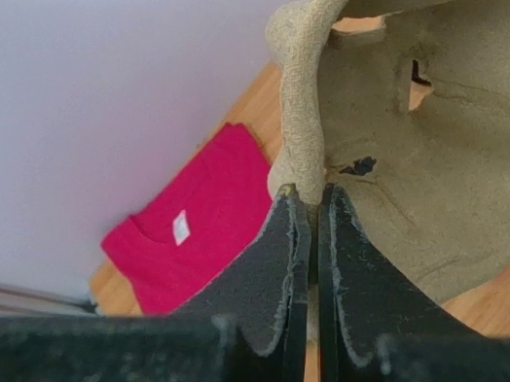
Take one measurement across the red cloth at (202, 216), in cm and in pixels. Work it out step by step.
Real size: about 25.3 cm
Edge pixels: (130, 284), (265, 159)
Size in pixels = sqrt((265 - 130)^2 + (284 - 159)^2) = 184 px
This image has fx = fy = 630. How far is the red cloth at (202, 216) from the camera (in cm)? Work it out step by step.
Distance = focal length * real size / size in pixels = 630 * 25.3 / 184 = 86.6 cm
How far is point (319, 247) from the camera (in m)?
0.107
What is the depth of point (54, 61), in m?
0.701
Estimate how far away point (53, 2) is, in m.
0.663
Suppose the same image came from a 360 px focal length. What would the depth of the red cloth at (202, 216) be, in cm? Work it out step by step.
Distance = focal length * real size / size in pixels = 360 * 25.3 / 184 = 49.5 cm
